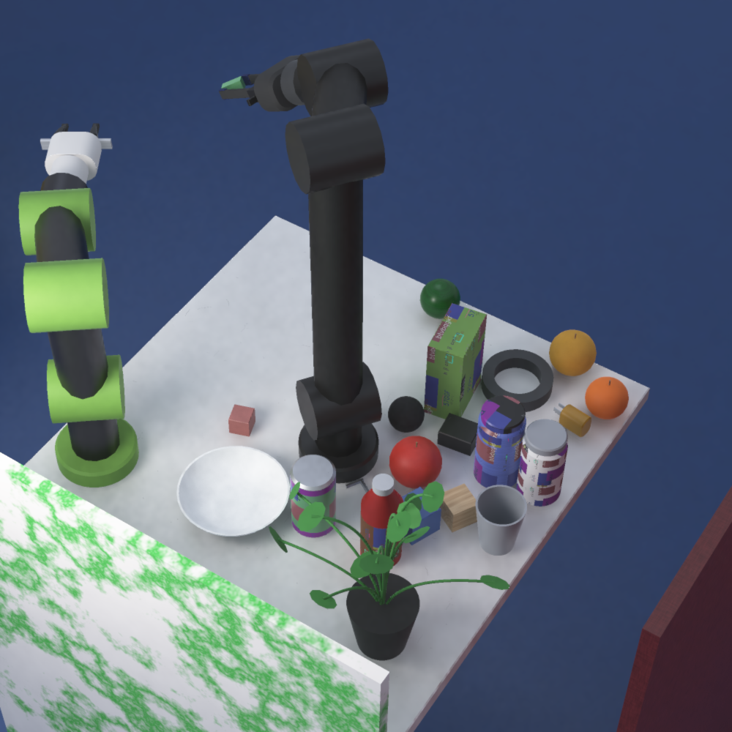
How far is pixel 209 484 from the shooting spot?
2485 mm

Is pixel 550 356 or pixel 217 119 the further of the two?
pixel 217 119

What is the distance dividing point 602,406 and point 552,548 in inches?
32.90

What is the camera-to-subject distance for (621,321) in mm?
3752

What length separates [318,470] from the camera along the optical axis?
236.2 centimetres

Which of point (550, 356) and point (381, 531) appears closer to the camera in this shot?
point (381, 531)

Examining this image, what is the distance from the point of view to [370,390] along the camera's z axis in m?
2.412

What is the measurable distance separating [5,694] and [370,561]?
3.223ft

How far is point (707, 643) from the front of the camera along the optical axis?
2.036 meters

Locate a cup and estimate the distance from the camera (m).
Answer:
(499,518), 2.433 m

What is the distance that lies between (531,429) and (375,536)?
28.0 cm

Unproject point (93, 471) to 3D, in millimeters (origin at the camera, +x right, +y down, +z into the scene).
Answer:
(-408, 158, 2465)

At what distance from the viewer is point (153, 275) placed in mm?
3832

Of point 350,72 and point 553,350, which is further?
point 553,350

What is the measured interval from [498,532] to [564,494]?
0.586 feet

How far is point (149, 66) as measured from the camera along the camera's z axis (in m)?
4.350

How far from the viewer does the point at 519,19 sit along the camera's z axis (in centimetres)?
450.7

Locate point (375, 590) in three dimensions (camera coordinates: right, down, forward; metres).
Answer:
(0.013, 0.305, 2.241)
